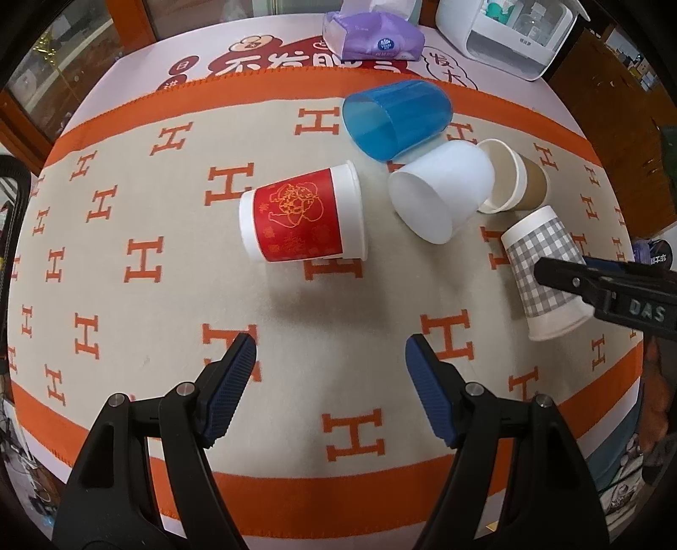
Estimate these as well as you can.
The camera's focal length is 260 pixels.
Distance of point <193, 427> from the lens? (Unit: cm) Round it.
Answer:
Roughly 6 cm.
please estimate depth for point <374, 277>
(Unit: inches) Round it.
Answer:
I'd say 8 in.
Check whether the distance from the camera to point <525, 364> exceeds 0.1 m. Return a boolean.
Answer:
true
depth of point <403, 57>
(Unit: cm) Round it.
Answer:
I'd say 31 cm.
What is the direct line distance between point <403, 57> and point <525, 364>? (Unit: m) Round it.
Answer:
Just about 0.46 m.
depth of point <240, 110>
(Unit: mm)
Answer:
I'd say 259 mm.
